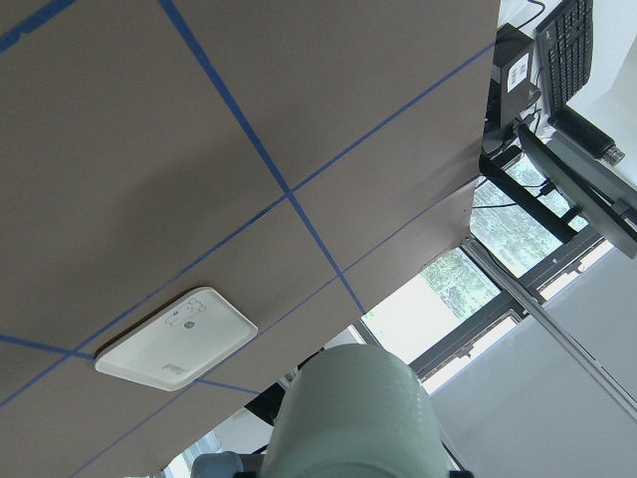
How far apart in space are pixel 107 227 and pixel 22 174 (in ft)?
0.404

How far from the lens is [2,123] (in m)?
0.380

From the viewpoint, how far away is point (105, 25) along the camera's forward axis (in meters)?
0.371

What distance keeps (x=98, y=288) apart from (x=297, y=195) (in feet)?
1.006

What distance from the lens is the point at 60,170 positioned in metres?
0.444

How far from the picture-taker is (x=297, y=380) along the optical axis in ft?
0.595

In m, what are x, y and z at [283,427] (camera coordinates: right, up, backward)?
(-0.012, -0.064, -0.158)

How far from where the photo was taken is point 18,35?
340mm

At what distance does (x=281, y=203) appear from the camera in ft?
2.306

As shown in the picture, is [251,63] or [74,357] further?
[74,357]

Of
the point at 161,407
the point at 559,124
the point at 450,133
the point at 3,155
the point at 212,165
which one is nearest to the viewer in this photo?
the point at 3,155

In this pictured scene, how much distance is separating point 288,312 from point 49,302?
54.5cm

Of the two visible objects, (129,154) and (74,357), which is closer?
(129,154)

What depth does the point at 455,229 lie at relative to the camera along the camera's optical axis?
50.64 inches

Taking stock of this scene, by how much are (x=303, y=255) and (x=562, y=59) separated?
802 millimetres

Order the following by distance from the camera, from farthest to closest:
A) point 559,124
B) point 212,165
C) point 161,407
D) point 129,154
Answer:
point 559,124, point 161,407, point 212,165, point 129,154

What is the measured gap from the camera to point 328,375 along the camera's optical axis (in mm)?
166

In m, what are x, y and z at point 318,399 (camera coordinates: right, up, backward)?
(0.000, -0.054, -0.156)

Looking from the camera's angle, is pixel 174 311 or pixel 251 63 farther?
pixel 174 311

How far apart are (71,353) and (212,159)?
374mm

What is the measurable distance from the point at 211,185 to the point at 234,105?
4.62 inches

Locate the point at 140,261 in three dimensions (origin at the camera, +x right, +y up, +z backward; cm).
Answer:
(-23.5, -2.7, -61.2)

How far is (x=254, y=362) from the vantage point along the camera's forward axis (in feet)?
3.790
